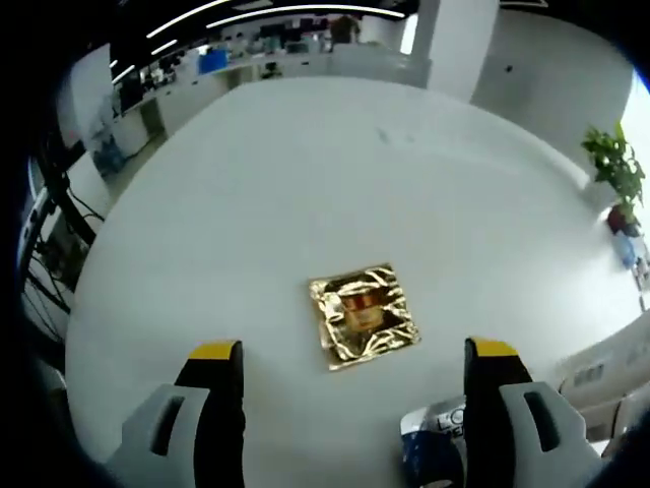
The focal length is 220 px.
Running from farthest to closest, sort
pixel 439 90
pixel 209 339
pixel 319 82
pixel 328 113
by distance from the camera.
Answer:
pixel 439 90 → pixel 319 82 → pixel 328 113 → pixel 209 339

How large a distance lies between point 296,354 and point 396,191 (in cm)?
17.7

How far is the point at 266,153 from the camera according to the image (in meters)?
0.245

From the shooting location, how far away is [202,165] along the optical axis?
9.03 inches

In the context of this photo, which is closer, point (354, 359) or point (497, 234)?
point (354, 359)

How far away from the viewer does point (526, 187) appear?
0.276 m

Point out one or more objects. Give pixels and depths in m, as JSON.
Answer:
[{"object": "gold foil sachet", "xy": [363, 315], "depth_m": 0.137}, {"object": "white table", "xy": [305, 183], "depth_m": 0.210}]

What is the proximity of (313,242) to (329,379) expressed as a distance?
0.335 ft

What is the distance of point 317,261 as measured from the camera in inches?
6.28

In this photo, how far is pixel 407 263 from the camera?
16.4cm

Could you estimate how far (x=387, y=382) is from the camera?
11.3 centimetres

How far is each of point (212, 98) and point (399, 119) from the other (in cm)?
215.2

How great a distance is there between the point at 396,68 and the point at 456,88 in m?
1.854

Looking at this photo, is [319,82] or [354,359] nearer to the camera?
[354,359]

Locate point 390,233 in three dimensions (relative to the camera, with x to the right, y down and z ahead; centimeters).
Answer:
(3.8, -1.4, 18.1)

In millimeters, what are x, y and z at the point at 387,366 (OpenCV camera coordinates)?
(26, 72, 119)

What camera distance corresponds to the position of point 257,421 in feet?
0.298

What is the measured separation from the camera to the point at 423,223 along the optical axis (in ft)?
0.627
